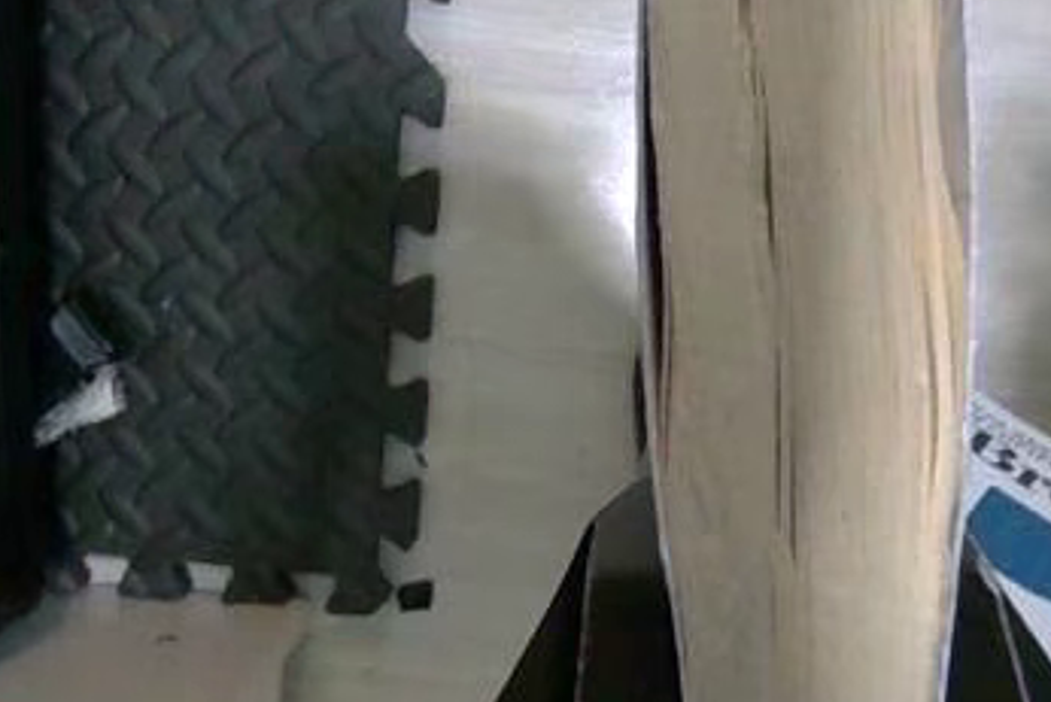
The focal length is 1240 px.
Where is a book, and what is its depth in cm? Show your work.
Position in the image: (803, 62)
Opposite edges: (647, 391), (963, 386)
Size in pixels = sqrt((963 - 647)**2 + (391 - 386)**2) = 316 px
True size ~ 1.7 cm
Distance = focal length * true size / size in pixels = 1240 * 1.7 / 316 = 6.7 cm
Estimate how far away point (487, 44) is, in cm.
61.8
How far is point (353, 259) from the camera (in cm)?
61.2
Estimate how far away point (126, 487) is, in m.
0.608
